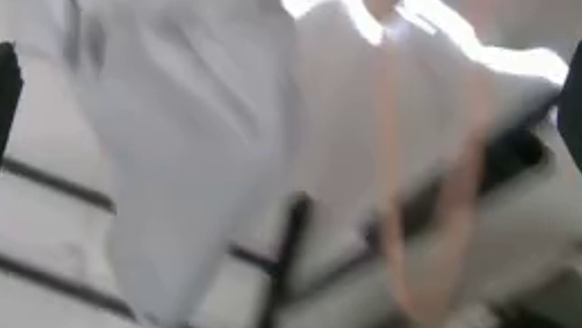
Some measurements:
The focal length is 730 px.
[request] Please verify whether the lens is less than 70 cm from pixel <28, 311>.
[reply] No
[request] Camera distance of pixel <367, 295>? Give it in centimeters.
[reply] 122.8 cm
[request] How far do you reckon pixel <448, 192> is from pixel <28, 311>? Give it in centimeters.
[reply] 73.7 cm
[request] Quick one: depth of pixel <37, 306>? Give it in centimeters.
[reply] 108.0 cm
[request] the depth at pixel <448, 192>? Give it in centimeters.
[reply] 58.7 cm
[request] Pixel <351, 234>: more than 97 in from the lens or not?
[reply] No
